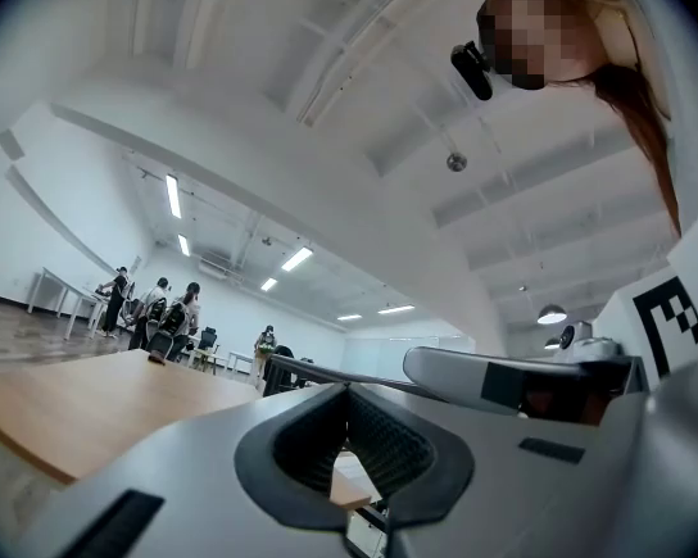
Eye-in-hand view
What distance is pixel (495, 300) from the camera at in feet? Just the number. 16
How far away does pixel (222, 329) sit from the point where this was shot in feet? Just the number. 18
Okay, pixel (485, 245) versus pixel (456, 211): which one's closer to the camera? pixel (456, 211)
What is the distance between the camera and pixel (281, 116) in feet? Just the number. 6
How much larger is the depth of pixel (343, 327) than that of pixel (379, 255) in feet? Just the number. 15
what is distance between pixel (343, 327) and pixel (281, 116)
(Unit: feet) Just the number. 21
